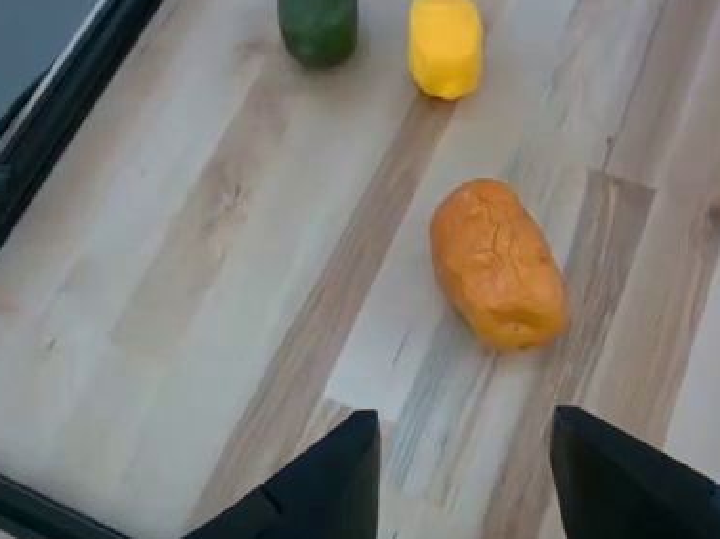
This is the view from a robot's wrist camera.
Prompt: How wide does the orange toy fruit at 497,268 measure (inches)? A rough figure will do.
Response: ~2in

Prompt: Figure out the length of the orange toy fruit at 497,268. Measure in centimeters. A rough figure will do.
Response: ~9cm

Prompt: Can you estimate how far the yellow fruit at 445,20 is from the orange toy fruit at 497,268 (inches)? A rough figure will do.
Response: ~6in

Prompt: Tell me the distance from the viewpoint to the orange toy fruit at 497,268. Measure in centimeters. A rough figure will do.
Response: ~30cm

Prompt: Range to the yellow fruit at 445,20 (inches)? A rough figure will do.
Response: ~14in

